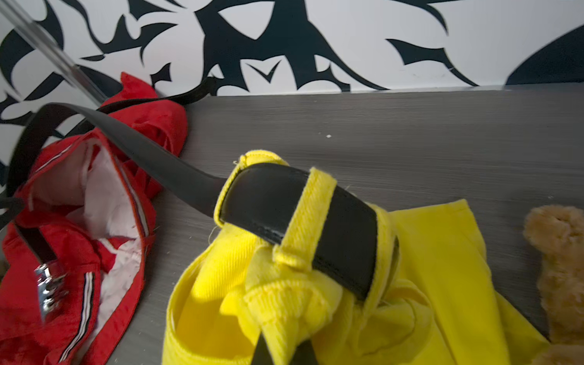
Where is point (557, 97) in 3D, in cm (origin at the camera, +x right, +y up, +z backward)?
(40.2, 12.0, -39.7)

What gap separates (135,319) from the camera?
0.40 metres

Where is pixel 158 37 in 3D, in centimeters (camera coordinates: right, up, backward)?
(-29.9, 30.4, -56.5)

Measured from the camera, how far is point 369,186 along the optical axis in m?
0.41

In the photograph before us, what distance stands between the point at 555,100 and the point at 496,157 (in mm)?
136

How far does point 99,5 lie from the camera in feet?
1.78

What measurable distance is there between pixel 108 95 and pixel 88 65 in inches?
4.05

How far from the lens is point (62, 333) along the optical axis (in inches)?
15.43

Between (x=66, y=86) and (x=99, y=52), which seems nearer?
(x=99, y=52)

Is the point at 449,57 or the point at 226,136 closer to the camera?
the point at 449,57

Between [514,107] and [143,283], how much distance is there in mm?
640

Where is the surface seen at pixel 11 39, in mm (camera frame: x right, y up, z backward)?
(-688, 327, -609)

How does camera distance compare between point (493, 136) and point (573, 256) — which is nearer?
point (573, 256)

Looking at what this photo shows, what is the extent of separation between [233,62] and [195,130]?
0.17 m

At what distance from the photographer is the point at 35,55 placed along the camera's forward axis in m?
0.66

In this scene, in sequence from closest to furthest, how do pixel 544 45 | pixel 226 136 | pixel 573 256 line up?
pixel 573 256 < pixel 544 45 < pixel 226 136

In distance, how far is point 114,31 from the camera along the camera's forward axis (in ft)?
1.93

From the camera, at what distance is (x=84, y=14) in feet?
1.88

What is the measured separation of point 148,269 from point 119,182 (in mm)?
144

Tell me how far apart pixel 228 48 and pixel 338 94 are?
0.812ft

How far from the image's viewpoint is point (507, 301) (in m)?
0.29

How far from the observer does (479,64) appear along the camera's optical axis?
0.42m

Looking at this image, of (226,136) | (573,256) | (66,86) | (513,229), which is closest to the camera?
(573,256)
